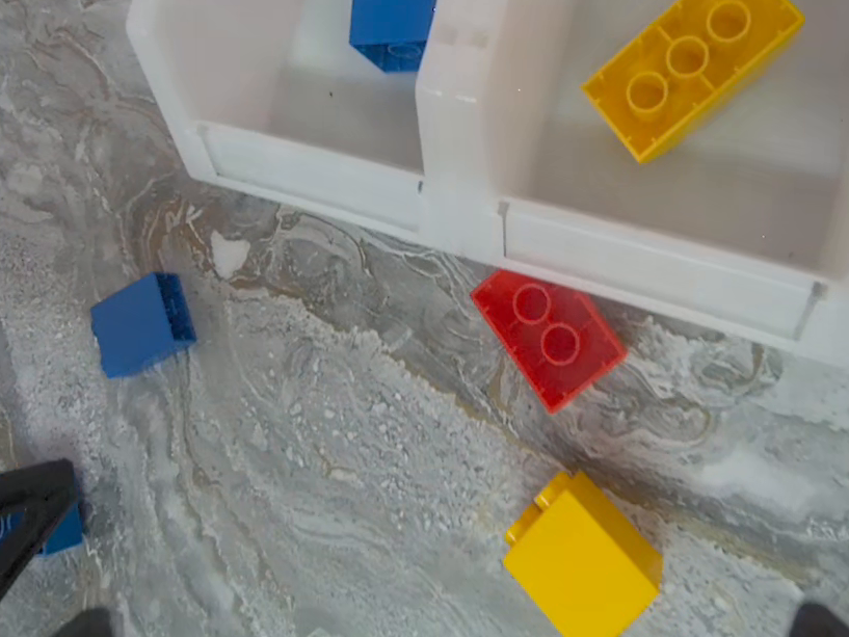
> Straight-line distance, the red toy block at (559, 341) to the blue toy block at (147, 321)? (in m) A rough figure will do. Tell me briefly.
0.18 m
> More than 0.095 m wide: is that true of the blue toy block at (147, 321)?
no
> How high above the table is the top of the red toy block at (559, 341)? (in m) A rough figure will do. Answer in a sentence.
It reaches 0.02 m.
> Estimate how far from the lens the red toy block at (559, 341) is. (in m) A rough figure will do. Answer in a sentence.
The depth is 0.24 m.
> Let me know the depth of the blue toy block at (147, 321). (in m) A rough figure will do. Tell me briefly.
Estimated at 0.30 m.
